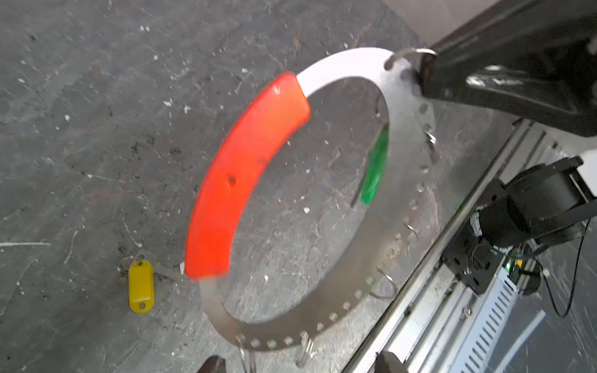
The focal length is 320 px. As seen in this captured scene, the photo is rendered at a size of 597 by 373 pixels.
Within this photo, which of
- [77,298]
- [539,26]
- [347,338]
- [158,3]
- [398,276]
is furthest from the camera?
[158,3]

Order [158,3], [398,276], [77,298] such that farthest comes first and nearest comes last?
[158,3] → [398,276] → [77,298]

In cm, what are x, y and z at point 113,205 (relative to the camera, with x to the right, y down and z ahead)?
(-20.2, 2.0, 34.5)

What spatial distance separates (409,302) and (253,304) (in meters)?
0.20

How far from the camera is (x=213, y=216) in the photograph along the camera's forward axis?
11.5 cm

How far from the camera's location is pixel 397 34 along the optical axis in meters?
0.64

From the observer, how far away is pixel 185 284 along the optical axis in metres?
0.33

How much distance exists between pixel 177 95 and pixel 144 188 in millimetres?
136

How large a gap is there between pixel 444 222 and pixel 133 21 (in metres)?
0.53

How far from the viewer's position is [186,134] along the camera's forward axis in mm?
409

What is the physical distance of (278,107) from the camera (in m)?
0.11

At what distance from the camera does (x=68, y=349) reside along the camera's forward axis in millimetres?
281

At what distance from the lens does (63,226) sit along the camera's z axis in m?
0.32

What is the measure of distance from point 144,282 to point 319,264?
0.19 metres

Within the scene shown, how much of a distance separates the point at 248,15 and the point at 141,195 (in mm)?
347

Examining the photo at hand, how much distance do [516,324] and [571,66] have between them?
417 mm

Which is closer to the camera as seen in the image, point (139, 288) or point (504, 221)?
point (139, 288)

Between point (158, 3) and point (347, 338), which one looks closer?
point (347, 338)

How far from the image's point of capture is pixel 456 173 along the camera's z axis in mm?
518

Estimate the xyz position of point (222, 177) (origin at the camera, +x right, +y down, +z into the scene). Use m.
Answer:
(-0.027, -0.003, 0.112)

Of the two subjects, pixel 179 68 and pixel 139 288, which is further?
pixel 179 68

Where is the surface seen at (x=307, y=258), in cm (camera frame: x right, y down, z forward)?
(1.1, 8.2, 38.1)

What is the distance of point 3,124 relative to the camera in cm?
35.1
